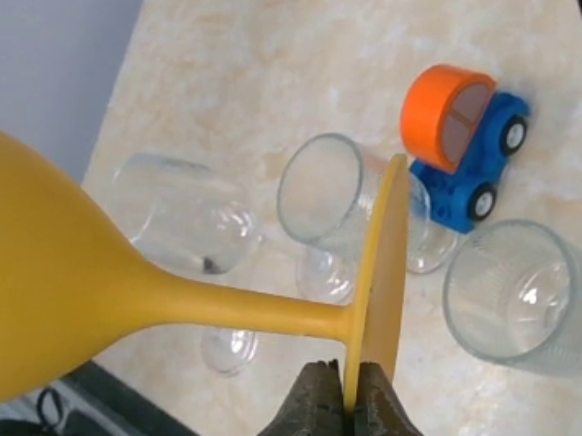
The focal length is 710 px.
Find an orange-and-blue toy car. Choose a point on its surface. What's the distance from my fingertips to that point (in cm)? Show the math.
Where the fingertips would meet: at (347, 376), depth ≈ 14.9 cm
Orange-and-blue toy car: at (465, 123), depth ≈ 43.6 cm
Forward = object depth - fingertip depth = 43.6 - 14.9 = 28.7 cm
Right of the fingertips ≈ 6.5 cm
Down from the fingertips ≈ -11.7 cm
Straight-line distance = sqrt(forward^2 + right^2 + down^2) = sqrt(28.7^2 + 6.5^2 + (-11.7)^2) = 31.7 cm
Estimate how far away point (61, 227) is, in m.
0.15
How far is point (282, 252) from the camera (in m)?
0.59
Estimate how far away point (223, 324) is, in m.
0.16
